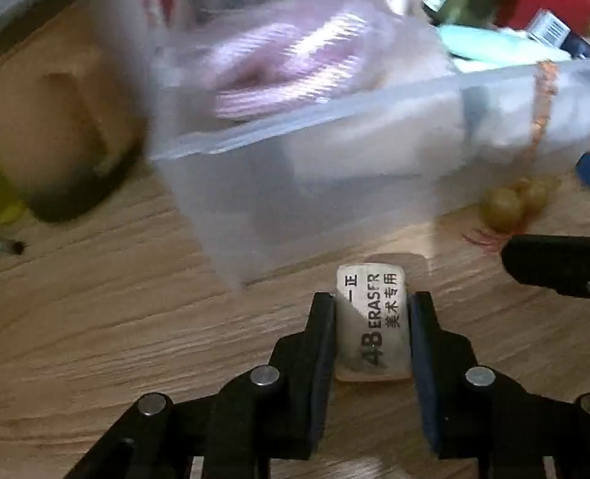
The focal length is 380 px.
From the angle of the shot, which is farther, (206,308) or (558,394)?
(206,308)

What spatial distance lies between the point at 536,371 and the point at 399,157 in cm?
9.4

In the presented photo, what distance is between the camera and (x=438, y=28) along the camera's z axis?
163mm

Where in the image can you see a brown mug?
(34, 118)

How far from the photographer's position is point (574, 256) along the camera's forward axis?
0.287 feet

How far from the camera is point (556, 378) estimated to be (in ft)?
0.357

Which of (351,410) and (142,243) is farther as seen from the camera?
(142,243)

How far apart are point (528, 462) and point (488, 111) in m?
0.106

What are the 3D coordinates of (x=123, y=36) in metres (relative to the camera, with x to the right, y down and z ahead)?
(-0.113, -0.120, 0.194)

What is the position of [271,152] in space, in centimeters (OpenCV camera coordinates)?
(-0.7, -2.3, 10.0)

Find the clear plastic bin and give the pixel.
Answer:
(343, 177)

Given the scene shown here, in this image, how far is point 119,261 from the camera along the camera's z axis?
17.3cm

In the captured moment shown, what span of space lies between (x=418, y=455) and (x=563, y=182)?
151mm

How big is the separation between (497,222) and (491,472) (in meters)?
0.118

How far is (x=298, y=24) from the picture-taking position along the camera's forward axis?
9.7 centimetres

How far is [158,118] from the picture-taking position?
9.9 centimetres

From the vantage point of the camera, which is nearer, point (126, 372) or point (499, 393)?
point (499, 393)

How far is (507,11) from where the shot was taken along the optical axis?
17.2 centimetres

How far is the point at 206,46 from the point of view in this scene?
10.4cm
